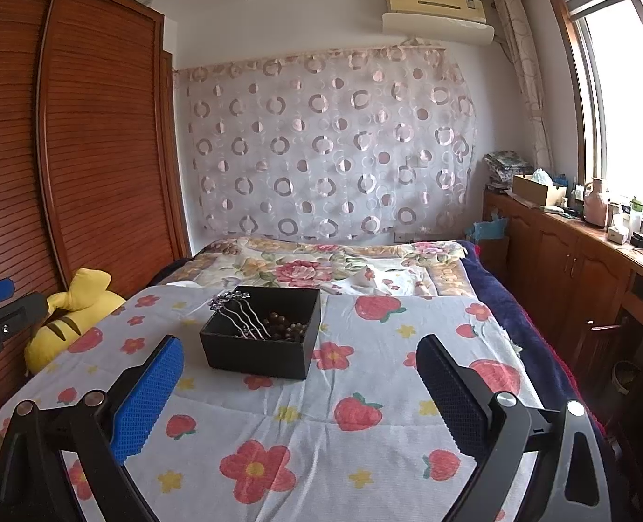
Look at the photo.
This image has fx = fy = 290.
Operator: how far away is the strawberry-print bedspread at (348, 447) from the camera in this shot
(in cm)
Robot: 22.5
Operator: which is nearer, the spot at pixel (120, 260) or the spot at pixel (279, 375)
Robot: spot at pixel (279, 375)
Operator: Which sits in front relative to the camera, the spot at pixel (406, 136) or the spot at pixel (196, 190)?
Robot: spot at pixel (406, 136)
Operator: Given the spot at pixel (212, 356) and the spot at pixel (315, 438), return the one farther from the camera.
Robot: spot at pixel (212, 356)
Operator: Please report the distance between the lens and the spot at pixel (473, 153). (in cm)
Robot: 188.1
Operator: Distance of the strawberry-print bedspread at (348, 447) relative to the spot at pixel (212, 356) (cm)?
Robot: 19.3
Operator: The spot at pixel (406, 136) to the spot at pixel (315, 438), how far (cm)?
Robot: 209.2
